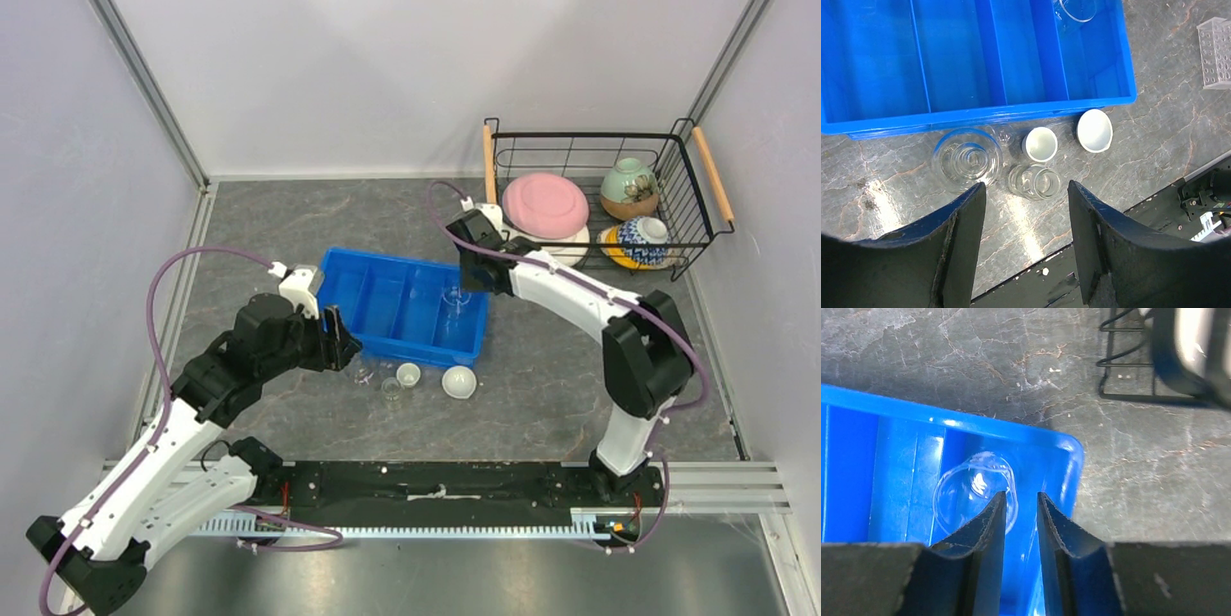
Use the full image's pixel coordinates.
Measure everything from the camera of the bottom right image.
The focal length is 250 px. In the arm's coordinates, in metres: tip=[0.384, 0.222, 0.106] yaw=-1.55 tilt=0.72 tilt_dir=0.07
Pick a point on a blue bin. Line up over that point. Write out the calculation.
Blue bin: pixel (1072, 459)
Going straight down, the gripper lands at: (1026, 470)
Offset right in the picture ≈ 0.030 m
Offset up in the picture ≈ 0.021 m
Picture right, in the arm's axes = (cos(yaw), sin(yaw)) = (cos(-1.55), sin(-1.55)) = (0.021, -1.000)
Picture up, in the arm's axes = (-sin(yaw), cos(yaw)) = (1.000, 0.021)
Move = offset right · picture right + offset up · picture up = 0.030 · (0.021, -1.000) + 0.021 · (1.000, 0.021) = (0.022, -0.030) m
Target = tip + move = (0.384, 0.222) + (0.022, -0.030) = (0.406, 0.192) m
Length of the move = √(0.022² + (-0.030)²) = 0.037 m
Lined up before the move (within 0.02 m)? 0.037 ≥ 0.02, so no
